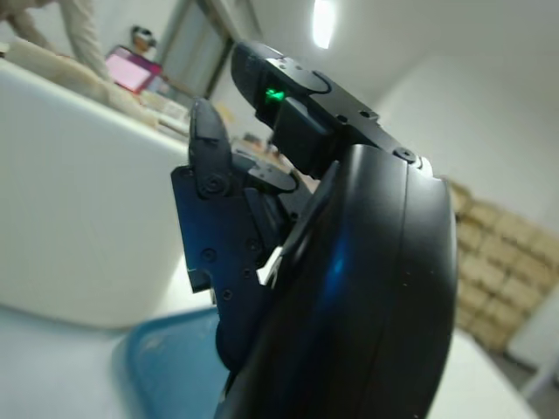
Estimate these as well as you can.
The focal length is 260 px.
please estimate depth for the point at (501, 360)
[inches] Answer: Close to 114.3 in.
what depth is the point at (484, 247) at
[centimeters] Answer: Looks like 283.2 cm.
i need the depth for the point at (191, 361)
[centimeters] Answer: It's 22.9 cm away.
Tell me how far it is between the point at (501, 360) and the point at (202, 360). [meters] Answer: Around 4.144 m.
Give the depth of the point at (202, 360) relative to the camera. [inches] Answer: About 9.3 in.
